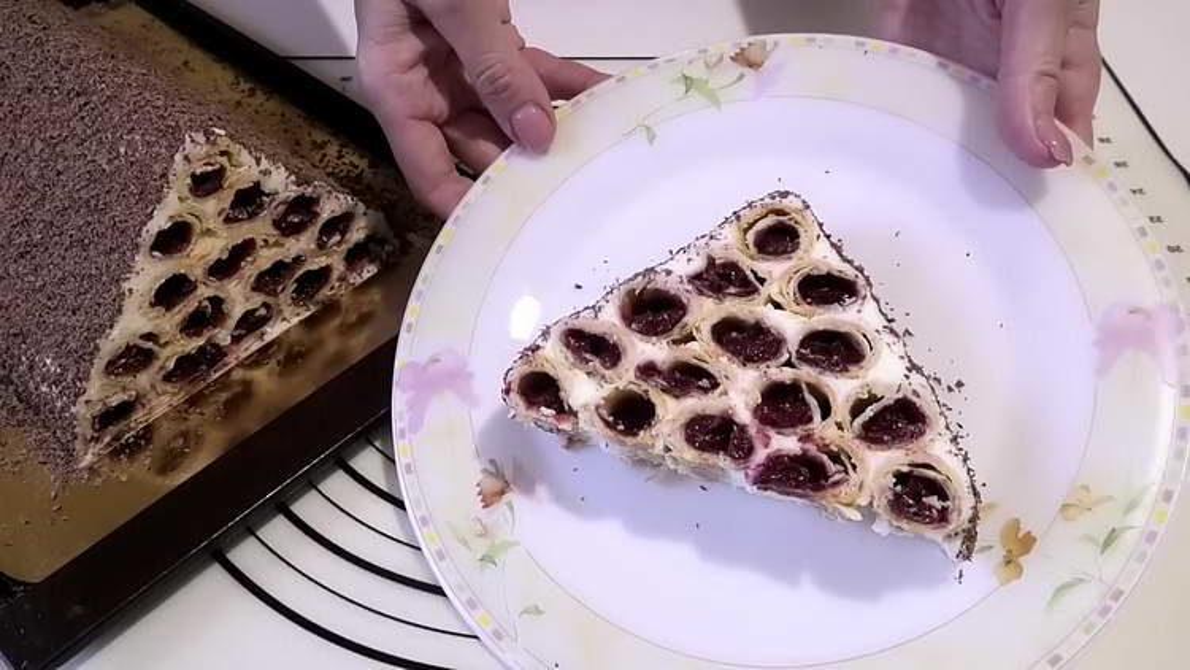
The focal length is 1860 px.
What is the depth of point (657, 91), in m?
0.679
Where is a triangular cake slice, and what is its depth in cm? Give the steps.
Position in the image: (760, 378)
Edges: (570, 316), (965, 454)
Size in the image = √((965 − 570)² + (454 − 316)²) = 418 px
True size ≈ 13.5 cm
Distance from the camera = focal length × true size / size in the image = 1860 × 13.5 / 418 = 60.1 cm
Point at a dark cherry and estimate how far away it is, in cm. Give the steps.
Position in the image: (748, 340)
Edges: (711, 327), (784, 353)
Size in the image = √((784 − 711)² + (353 − 327)²) = 77 px
True size ≈ 2.5 cm
Distance from the camera = focal length × true size / size in the image = 1860 × 2.5 / 77 = 60.4 cm
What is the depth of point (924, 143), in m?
0.650
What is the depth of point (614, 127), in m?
0.676
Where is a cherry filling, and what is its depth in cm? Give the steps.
Position in the image: (800, 473)
Edges: (752, 475), (846, 470)
Size in the image = √((846 − 752)² + (475 − 470)²) = 94 px
True size ≈ 2.9 cm
Distance from the camera = focal length × true size / size in the image = 1860 × 2.9 / 94 = 57.4 cm
